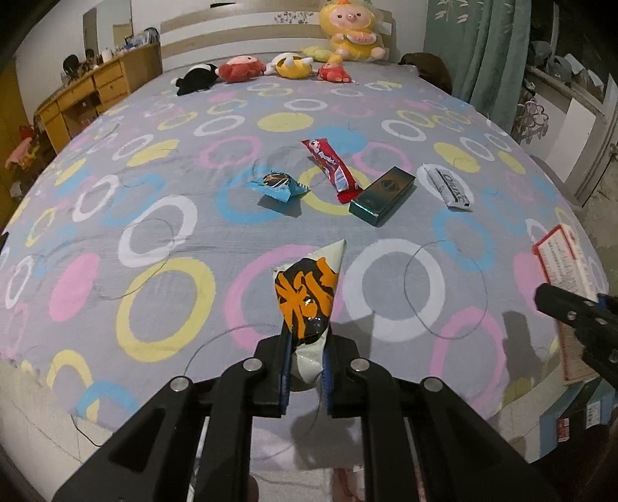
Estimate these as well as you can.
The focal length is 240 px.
Can you measure the orange-and-black snack wrapper at pixel 309,294 to the spot at pixel 404,335? Give it in cm.
11.7
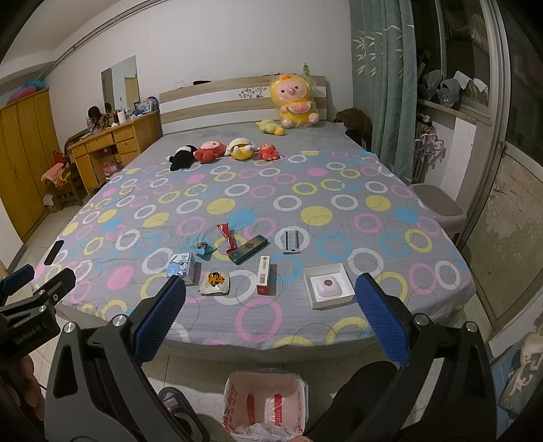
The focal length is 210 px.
Can you measure the blue carton at pixel 182,268 to the white open box at pixel 326,285? Give it in cm.
35.4
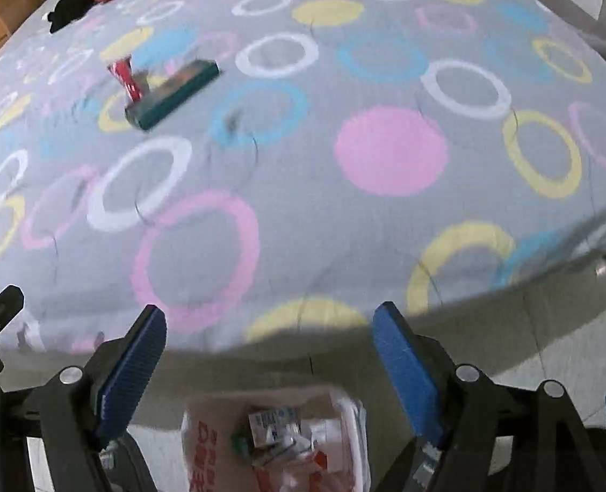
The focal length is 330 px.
Can you measure the white plastic bag at pixel 278,465 to the box at pixel 172,93? Give it in cm.
59.7
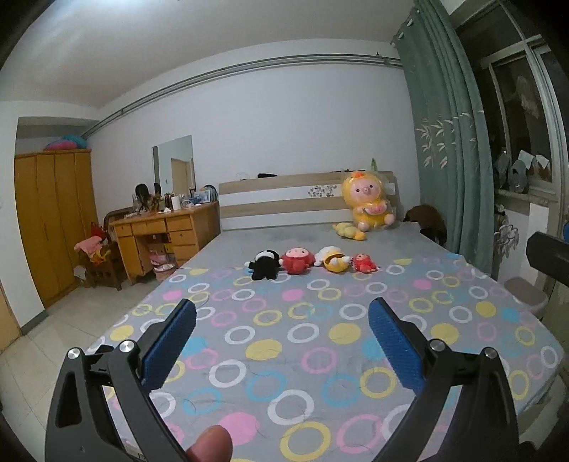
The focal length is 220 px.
Can you measure the bed at pixel 320,341 to the spot at pixel 185,93? Give it in cm.
269.1
